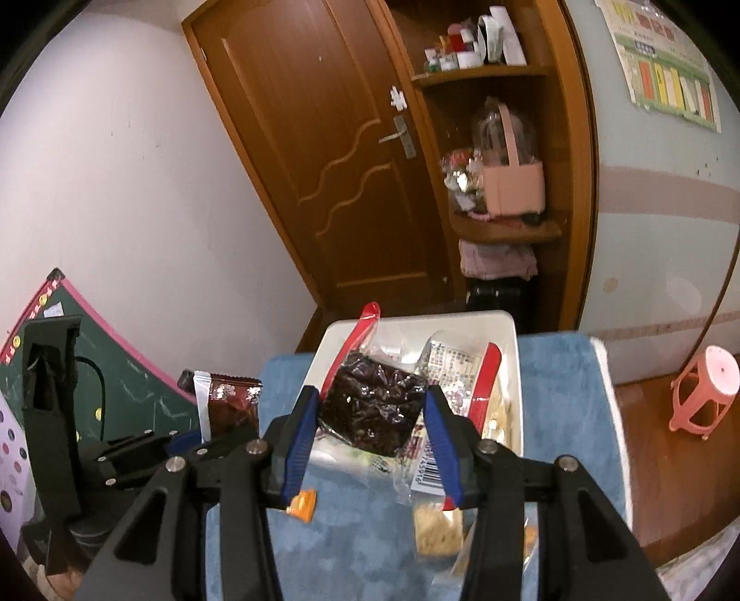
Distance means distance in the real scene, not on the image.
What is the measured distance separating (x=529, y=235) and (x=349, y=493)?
0.685 metres

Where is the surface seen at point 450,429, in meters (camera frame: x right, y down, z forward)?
(0.025, 0.035, 0.082)

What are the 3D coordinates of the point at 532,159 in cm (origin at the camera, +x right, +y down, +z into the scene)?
(42.8, -42.1, 57.5)

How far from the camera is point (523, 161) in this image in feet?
1.901

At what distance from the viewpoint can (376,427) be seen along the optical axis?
107mm

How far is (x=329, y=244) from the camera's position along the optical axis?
58.46 inches

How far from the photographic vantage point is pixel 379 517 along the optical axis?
31.8 cm

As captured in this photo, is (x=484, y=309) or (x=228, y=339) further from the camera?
(x=228, y=339)

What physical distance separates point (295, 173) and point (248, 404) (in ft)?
4.333

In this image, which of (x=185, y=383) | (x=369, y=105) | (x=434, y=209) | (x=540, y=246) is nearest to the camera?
(x=185, y=383)

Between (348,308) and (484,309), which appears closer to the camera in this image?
(484,309)

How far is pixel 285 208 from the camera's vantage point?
136.8 cm

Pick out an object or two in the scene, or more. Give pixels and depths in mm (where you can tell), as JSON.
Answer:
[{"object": "white bin", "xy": [508, 333], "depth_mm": 394}, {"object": "pale crispy bar", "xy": [437, 532], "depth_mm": 259}, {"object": "green chalkboard", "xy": [125, 392]}, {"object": "orange wrapped sweet", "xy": [301, 504], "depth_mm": 344}, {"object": "pink stool", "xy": [705, 392]}]

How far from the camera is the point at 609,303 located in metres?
0.612

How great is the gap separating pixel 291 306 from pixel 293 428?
5.026ft

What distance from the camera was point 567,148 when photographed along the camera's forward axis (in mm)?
392

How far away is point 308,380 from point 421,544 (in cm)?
29.5

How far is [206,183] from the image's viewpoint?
98.9 centimetres
